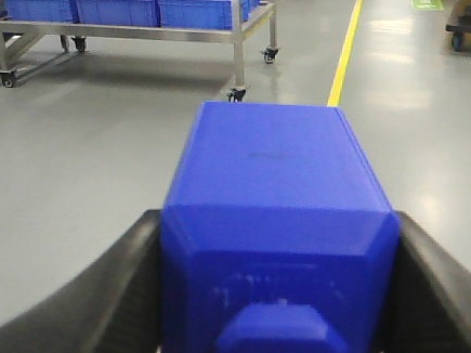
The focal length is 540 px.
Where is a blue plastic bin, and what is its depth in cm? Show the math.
Location: (308, 235)
Edges: (161, 247), (395, 247)
Span in pixels = 395 - 161 = 234 px
True span ≈ 4.5 cm
Depth = focal length × true span / span in pixels = 540 × 4.5 / 234 = 10.4 cm
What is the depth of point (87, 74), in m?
3.312
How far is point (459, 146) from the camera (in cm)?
237.5
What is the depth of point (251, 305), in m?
0.095
